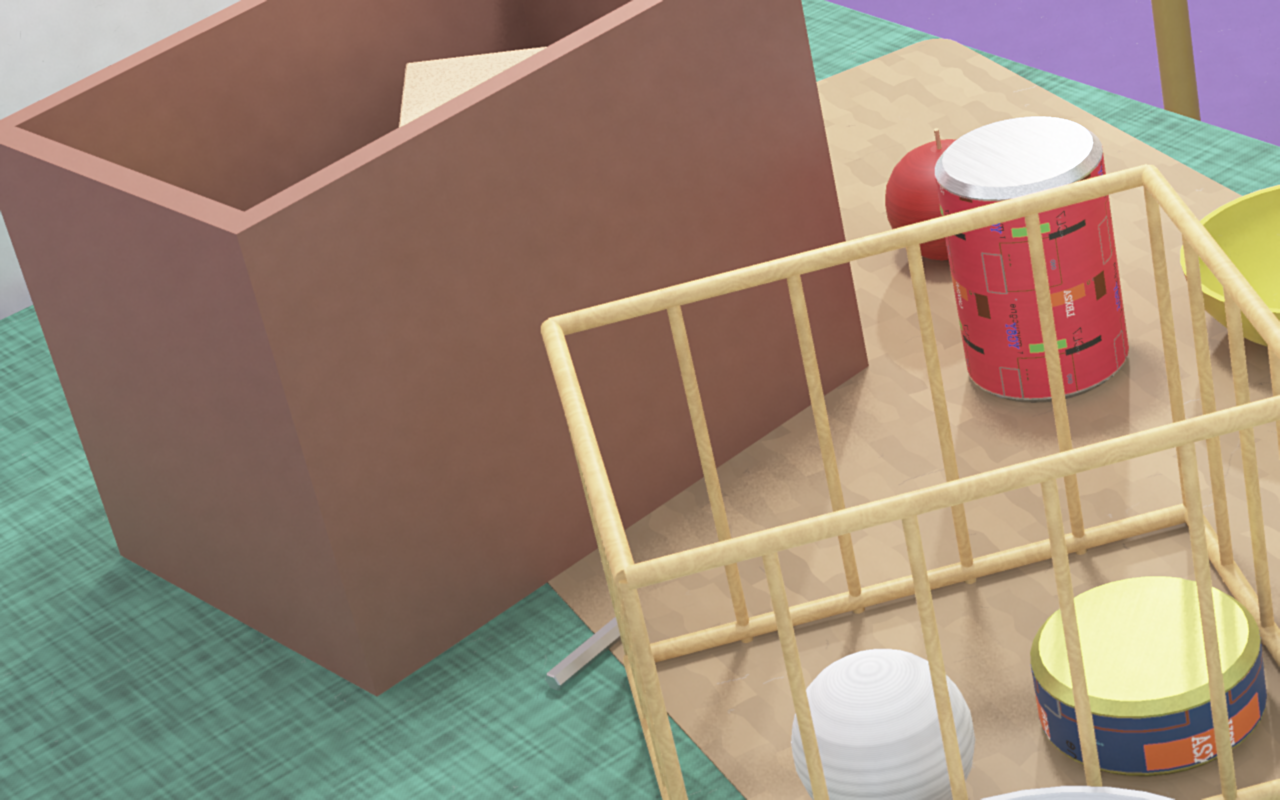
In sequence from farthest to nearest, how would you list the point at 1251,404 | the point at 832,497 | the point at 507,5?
the point at 507,5 → the point at 832,497 → the point at 1251,404

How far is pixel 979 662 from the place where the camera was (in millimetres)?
1133

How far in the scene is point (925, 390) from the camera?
1.319m

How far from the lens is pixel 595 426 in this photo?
124.0 cm

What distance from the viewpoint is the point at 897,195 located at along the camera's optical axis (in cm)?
140.0

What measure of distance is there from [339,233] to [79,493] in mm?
337

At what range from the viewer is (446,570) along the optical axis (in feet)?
3.949

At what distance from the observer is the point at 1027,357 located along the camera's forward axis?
1.275 metres

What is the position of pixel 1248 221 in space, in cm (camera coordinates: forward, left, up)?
(133.6, -28.3, 8.3)

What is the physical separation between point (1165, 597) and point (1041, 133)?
0.270 m

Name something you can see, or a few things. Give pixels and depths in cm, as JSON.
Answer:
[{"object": "ball", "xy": [882, 729], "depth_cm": 101.5}]

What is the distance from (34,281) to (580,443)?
35.3cm

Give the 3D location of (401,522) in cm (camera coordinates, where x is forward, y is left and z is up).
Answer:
(118.0, 9.8, -5.0)

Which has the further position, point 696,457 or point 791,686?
point 696,457

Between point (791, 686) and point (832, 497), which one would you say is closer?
point (791, 686)

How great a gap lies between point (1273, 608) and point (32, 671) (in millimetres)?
537

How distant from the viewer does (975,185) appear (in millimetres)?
1243

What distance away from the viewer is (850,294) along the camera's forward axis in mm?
1327
